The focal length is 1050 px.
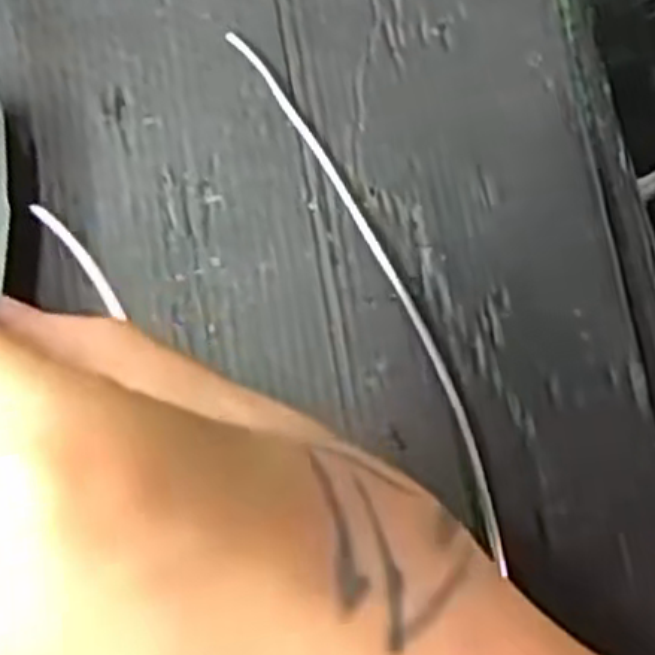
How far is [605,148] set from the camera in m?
0.255

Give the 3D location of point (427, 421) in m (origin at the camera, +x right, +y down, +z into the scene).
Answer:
(0.022, 0.021, 0.240)

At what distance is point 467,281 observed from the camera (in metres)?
0.246

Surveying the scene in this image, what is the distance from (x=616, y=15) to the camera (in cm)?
41.0

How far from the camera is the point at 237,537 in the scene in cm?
12.9

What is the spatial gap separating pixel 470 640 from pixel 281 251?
0.123 metres

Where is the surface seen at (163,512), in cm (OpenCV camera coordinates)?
(-2.0, 2.2, 12.6)

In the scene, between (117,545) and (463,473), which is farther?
(463,473)

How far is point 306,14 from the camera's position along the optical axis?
25.7 cm

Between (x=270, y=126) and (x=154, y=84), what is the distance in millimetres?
31

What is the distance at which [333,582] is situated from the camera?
135 millimetres

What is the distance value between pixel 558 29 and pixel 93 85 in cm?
11.6

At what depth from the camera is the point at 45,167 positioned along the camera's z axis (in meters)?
0.250

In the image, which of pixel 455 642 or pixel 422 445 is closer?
pixel 455 642

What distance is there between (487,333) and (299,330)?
4.3cm

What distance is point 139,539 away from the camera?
0.406ft

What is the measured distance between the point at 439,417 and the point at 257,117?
84 mm

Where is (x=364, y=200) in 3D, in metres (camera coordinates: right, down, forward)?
(0.009, -0.030, 0.249)

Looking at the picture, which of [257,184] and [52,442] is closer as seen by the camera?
[52,442]

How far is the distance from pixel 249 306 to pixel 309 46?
0.220ft

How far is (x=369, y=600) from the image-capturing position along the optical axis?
0.137m
